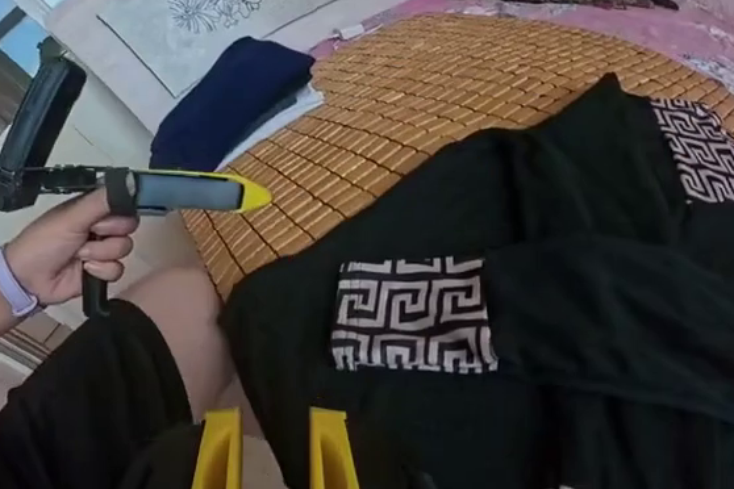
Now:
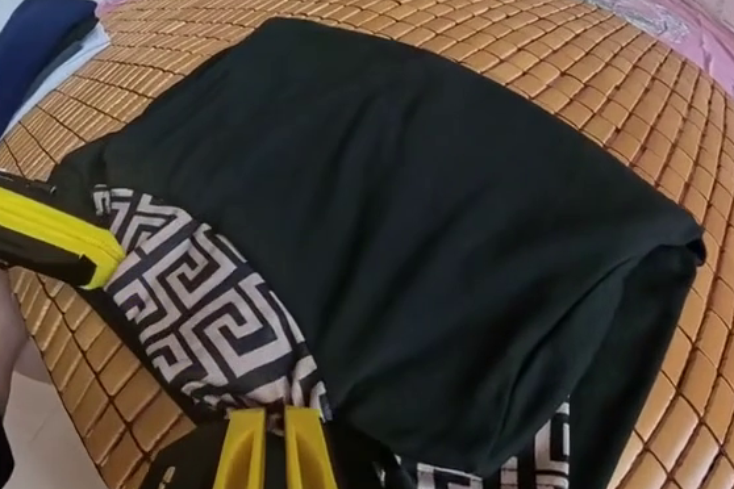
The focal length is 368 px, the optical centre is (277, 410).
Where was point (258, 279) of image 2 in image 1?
moved
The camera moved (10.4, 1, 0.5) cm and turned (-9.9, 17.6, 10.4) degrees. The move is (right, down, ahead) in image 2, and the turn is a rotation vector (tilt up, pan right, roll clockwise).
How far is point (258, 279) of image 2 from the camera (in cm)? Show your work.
Same point in image 1: it moved, so can't triangulate
Depth by eye: about 18.6 cm
